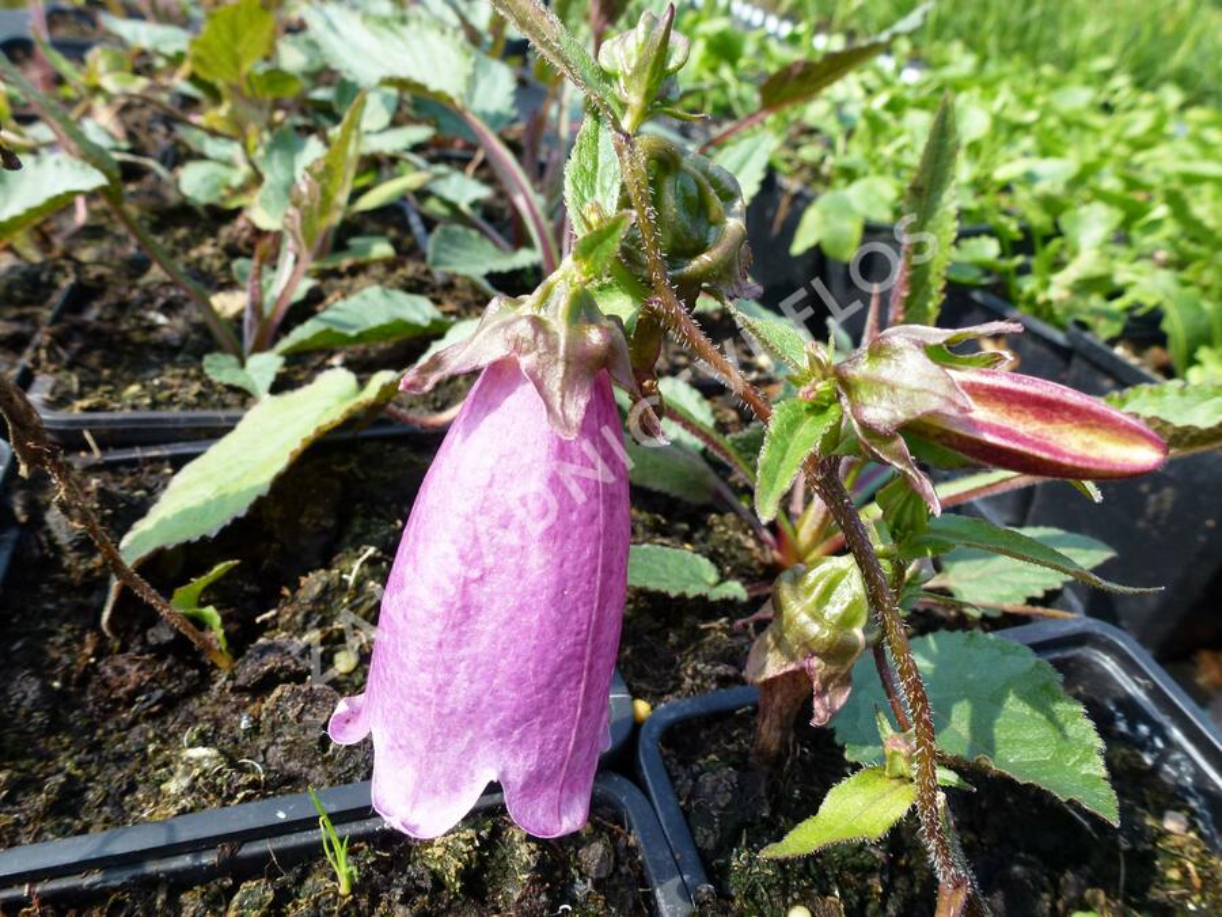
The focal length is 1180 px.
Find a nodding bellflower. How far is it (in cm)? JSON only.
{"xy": [505, 582], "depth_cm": 12.5}
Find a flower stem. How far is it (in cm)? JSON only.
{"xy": [842, 518], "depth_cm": 13.1}
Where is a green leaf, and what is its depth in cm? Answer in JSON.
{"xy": [993, 716], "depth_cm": 16.7}
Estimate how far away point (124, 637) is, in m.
0.190
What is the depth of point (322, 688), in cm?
18.3
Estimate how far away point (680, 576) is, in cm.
19.8
